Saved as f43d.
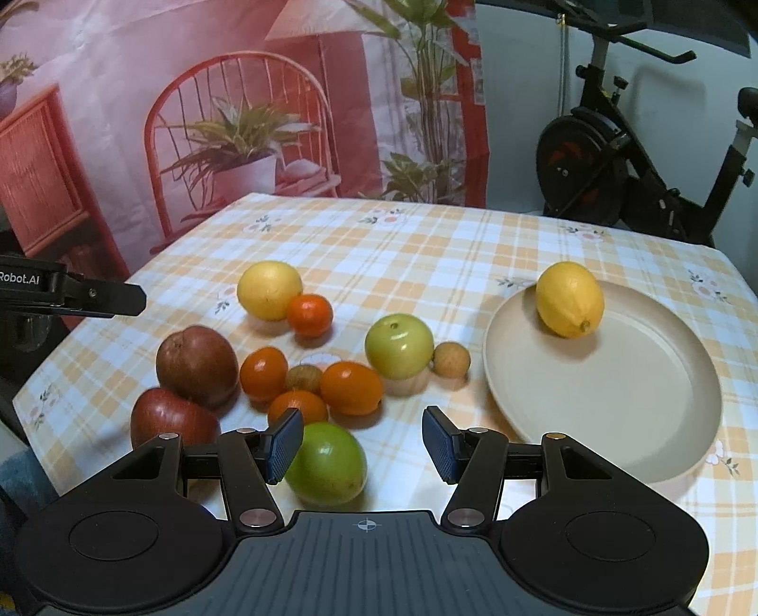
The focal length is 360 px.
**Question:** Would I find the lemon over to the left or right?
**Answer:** right

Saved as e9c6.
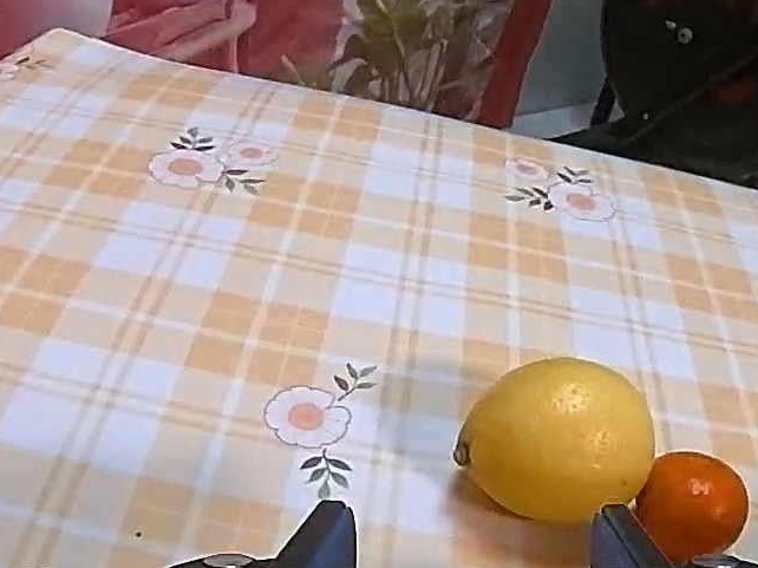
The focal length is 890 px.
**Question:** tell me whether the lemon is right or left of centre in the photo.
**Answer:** right

